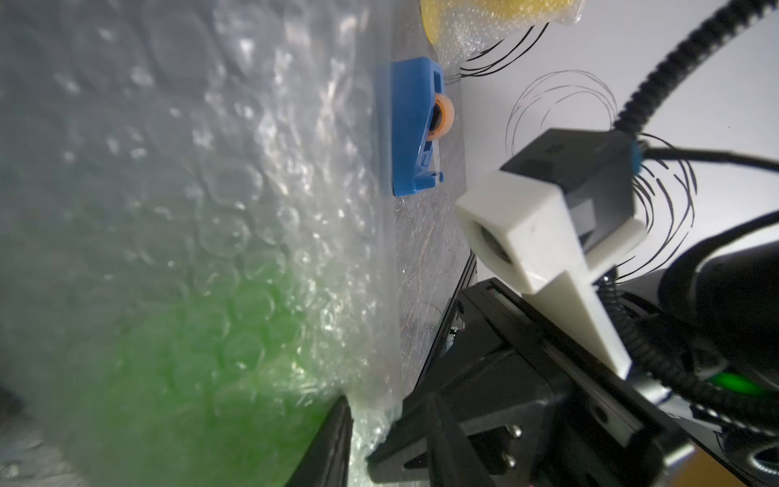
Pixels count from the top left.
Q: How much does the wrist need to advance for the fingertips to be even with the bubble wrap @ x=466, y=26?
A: The bubble wrap @ x=466, y=26: 14.4 inches.
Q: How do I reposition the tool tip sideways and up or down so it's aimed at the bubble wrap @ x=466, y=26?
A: Shift 4.0 inches to the right and 6.5 inches up.
